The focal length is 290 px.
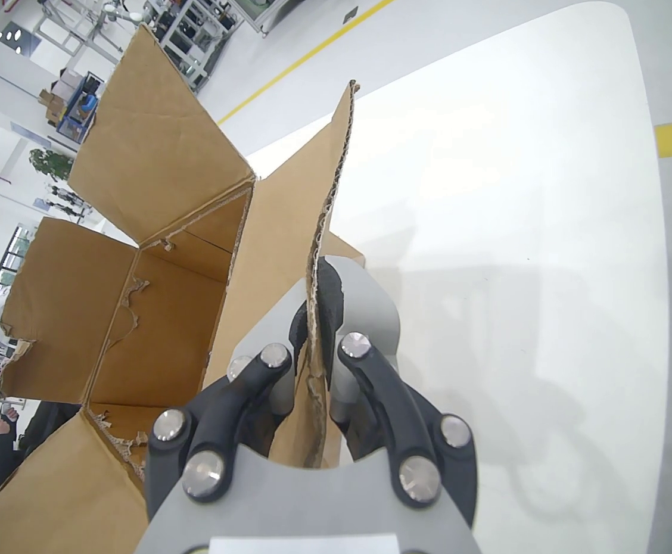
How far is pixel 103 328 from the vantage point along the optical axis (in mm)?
367

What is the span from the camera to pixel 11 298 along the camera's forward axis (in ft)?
0.992

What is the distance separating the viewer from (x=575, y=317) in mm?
199

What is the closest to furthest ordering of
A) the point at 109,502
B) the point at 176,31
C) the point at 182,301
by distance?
the point at 109,502, the point at 182,301, the point at 176,31

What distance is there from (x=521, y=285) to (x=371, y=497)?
224mm

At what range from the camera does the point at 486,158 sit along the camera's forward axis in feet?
0.927

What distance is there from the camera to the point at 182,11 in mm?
3649

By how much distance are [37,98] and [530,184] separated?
7.463 metres

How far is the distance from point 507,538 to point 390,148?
15.44 inches

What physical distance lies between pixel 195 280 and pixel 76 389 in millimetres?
219

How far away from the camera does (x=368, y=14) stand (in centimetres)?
176.6

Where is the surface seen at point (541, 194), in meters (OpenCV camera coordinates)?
(0.170, -0.068, 0.240)

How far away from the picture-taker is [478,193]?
0.276 meters

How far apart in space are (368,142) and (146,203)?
0.297m

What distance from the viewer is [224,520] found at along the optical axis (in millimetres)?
49

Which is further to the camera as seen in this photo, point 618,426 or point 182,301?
point 182,301

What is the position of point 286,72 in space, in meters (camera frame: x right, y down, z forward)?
(-0.412, -1.658, 2.280)

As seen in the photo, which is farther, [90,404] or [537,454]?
[90,404]

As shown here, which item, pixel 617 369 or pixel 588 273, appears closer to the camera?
pixel 617 369

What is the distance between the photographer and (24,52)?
409.2 centimetres

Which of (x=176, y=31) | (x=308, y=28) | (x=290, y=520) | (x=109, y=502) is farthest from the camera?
(x=176, y=31)

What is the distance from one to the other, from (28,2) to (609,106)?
768.7 cm

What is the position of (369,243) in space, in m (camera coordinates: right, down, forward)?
(0.035, -0.037, 0.341)
